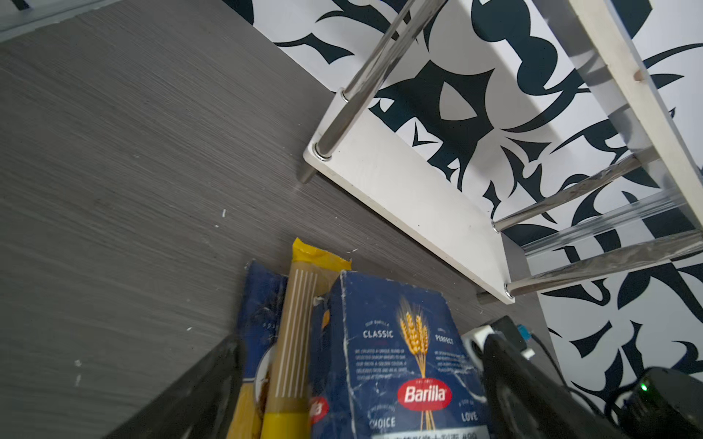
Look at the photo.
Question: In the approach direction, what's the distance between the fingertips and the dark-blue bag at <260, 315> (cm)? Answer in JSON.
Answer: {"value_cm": 11.5}

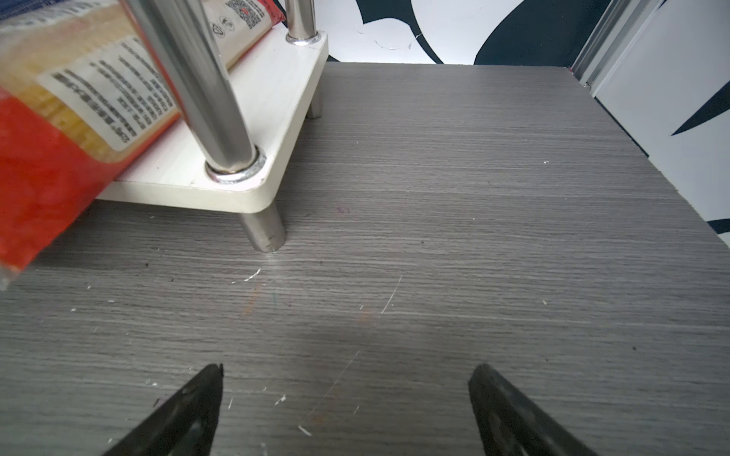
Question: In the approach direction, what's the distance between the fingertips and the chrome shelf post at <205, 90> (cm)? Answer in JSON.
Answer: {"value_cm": 5.0}

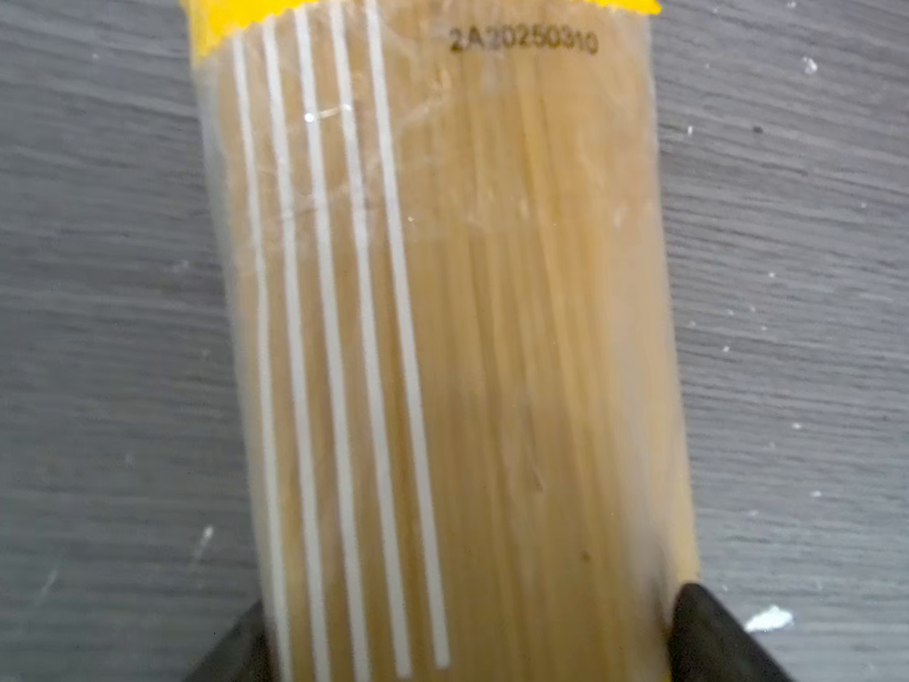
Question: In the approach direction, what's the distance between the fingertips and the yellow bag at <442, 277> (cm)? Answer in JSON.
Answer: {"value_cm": 1.5}

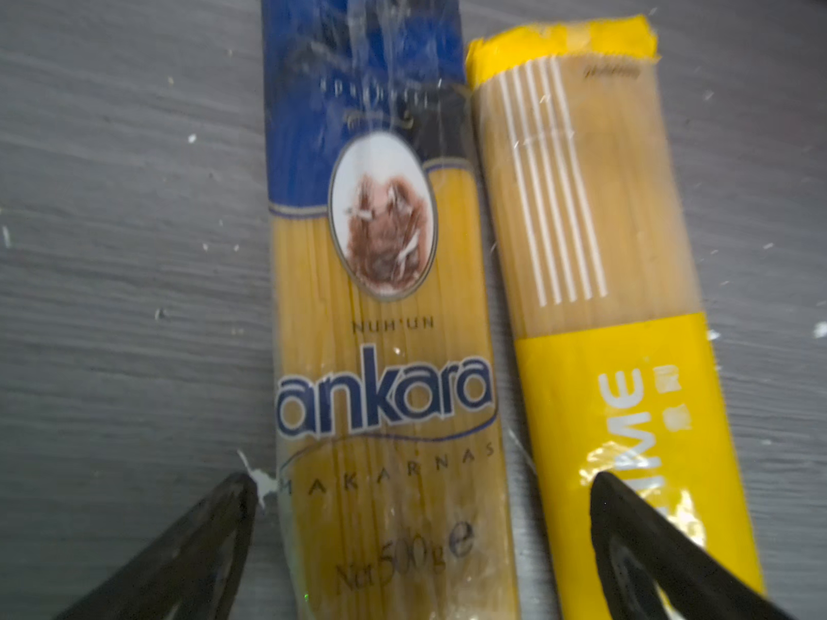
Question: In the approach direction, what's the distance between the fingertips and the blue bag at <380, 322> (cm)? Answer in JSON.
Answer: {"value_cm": 3.8}

